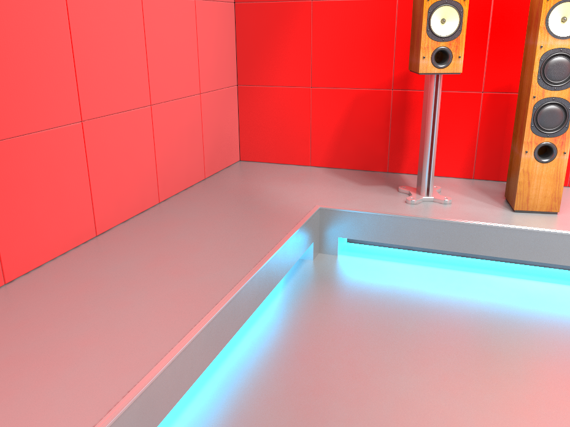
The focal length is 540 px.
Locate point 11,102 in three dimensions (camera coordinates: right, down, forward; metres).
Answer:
(-0.94, -0.38, 1.87)

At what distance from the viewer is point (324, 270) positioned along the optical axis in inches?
103

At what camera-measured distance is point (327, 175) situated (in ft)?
10.9

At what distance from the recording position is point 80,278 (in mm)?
1970

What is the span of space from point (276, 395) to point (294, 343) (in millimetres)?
309

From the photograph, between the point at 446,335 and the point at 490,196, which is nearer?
the point at 446,335

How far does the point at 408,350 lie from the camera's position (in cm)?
196

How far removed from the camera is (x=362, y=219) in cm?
267

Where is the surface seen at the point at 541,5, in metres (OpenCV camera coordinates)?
(1.10, -0.89, 2.35)

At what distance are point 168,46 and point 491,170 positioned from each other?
1.92m

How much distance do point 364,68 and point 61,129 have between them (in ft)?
5.98

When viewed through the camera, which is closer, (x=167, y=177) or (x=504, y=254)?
(x=504, y=254)

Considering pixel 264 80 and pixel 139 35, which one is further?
pixel 264 80

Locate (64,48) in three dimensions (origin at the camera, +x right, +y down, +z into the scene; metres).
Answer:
(-0.84, -0.63, 2.07)

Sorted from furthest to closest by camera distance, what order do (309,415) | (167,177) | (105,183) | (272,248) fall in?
1. (167,177)
2. (105,183)
3. (272,248)
4. (309,415)

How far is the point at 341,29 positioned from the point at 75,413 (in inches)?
103

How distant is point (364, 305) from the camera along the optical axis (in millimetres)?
2279

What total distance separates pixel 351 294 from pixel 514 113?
1.48m

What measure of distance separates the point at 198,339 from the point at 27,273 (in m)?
0.82

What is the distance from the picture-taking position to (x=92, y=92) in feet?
7.37

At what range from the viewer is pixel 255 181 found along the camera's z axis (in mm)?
3187

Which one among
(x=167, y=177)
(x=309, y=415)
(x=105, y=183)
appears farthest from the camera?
(x=167, y=177)

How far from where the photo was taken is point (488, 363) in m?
1.89
